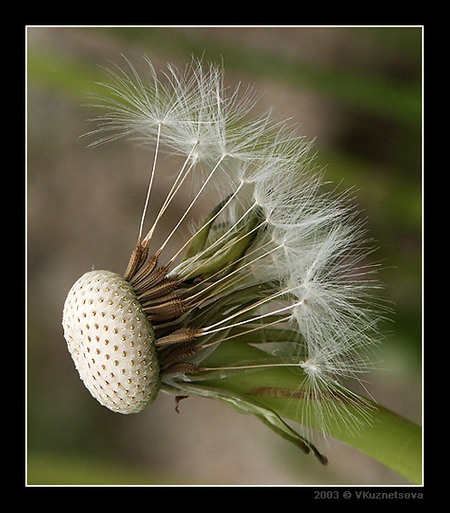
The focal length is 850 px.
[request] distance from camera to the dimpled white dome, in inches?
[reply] Approx. 2.6 inches.
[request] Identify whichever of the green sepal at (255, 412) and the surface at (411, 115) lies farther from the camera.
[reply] The surface at (411, 115).
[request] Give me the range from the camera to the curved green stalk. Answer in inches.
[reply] Approx. 2.9 inches.
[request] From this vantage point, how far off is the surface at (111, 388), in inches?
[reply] Approx. 2.7 inches.
